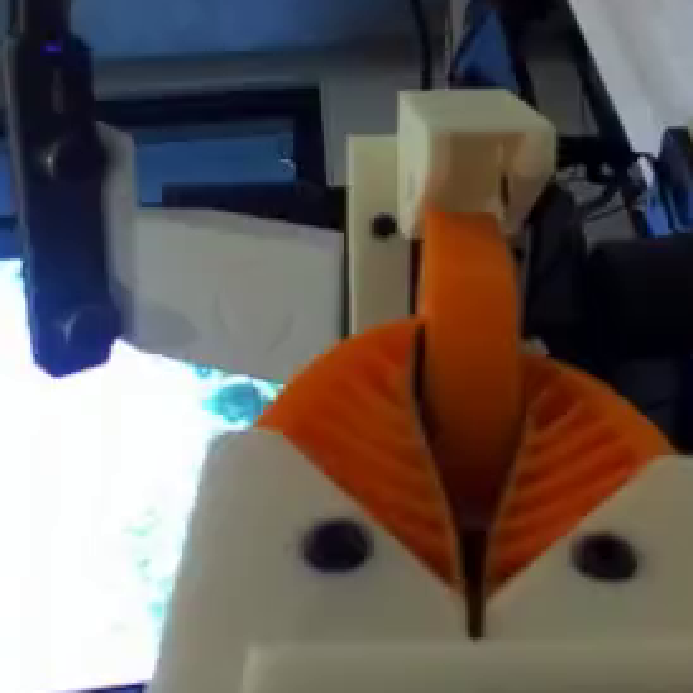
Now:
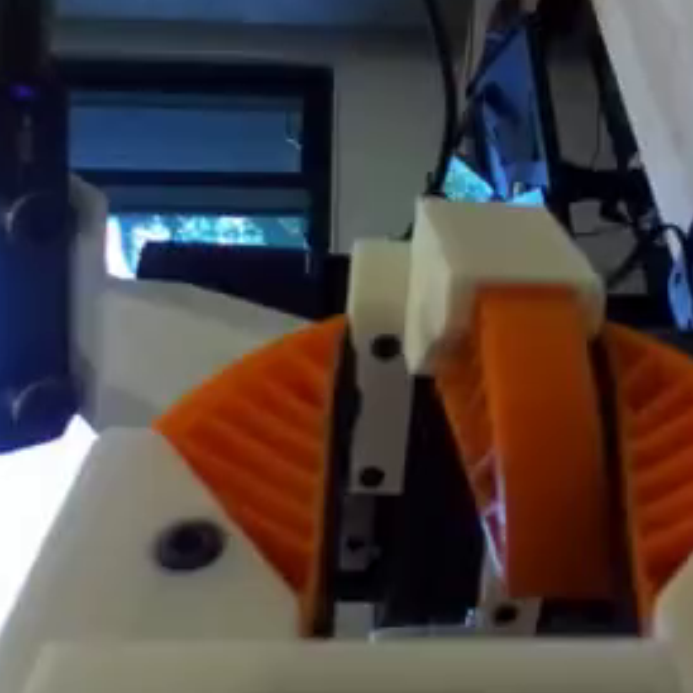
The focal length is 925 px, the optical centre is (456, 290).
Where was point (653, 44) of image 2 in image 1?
out of view
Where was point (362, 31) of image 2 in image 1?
[345, 47]
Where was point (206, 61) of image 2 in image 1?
[195, 92]
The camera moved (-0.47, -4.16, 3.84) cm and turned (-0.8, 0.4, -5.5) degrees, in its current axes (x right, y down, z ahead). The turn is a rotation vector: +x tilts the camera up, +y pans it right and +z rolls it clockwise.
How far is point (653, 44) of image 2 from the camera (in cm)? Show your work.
Same point in image 1: out of view, so can't triangulate
Depth by eye ~ 59.3 cm
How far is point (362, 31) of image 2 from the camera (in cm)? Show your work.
Same point in image 1: (345, 47)
Lens distortion: small
With the camera's turn undone = (345, 47) rotated by (0.8, -0.4, 5.5) degrees = (363, 23)
Shift in y = 23 - 31 = -8 px, too small to triangulate
Depth by eye ~ 386.3 cm
